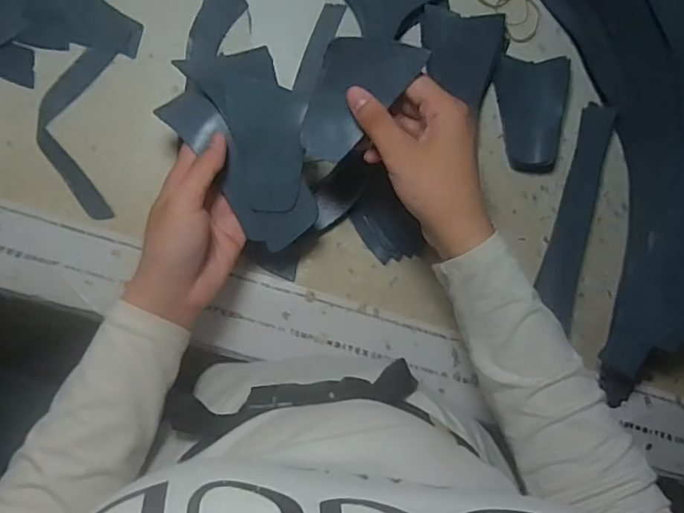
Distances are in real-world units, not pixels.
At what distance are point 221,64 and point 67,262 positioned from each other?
7.80 inches

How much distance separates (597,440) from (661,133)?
10.15 inches

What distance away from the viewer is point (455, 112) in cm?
33.1

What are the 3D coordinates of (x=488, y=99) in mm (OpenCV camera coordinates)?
(129, -138, 490)

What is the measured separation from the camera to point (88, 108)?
45.9 centimetres

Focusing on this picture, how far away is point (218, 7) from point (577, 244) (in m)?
0.362

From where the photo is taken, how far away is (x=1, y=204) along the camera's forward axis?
446 millimetres

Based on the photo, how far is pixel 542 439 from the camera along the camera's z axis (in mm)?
332

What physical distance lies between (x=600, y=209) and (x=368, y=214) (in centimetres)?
21.0

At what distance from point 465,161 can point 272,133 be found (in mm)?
131

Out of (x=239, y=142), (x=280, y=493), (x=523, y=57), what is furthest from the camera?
(x=523, y=57)

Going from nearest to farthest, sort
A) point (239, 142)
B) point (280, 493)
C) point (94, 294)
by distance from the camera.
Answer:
point (280, 493), point (239, 142), point (94, 294)

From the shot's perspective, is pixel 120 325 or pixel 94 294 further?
pixel 94 294

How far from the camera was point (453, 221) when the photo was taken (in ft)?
1.071

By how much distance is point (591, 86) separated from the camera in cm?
49.0

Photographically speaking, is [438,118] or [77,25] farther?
[77,25]

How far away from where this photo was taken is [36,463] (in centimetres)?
32.5

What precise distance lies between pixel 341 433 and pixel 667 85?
14.51 inches

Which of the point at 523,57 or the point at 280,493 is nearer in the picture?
the point at 280,493

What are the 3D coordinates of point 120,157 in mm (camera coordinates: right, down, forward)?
(-176, -79, 460)

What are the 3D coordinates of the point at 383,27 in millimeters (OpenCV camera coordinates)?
(35, -191, 471)

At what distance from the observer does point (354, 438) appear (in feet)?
0.931

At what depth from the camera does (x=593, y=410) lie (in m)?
0.331
